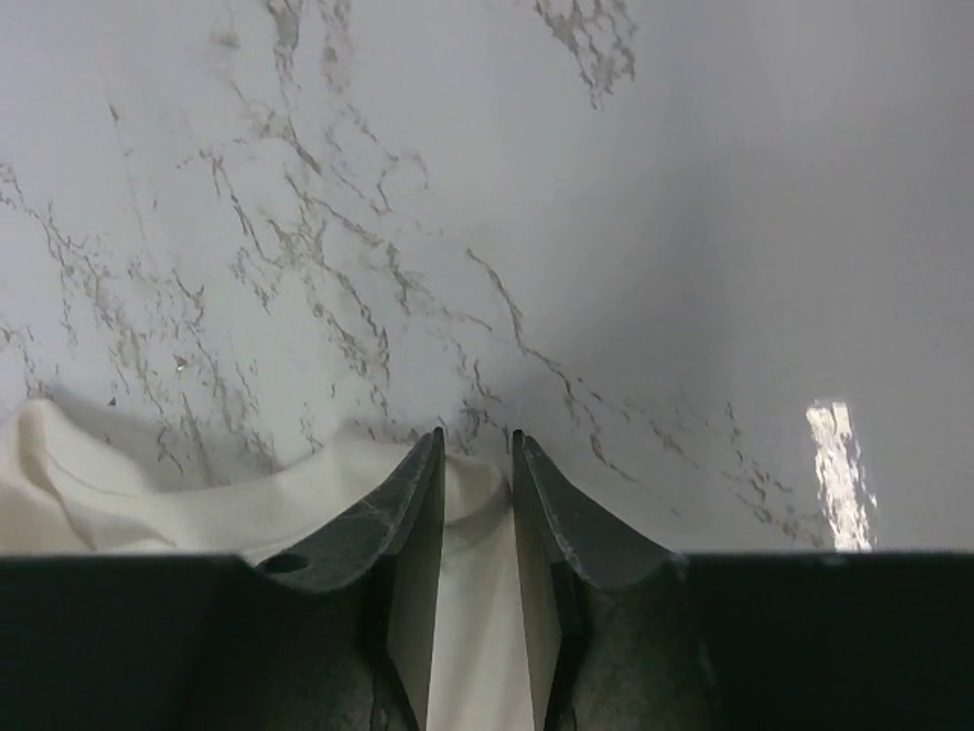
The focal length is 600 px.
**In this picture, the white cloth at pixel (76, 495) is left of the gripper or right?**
Left.

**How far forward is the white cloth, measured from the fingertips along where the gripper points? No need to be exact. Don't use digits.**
Twenty-one millimetres.

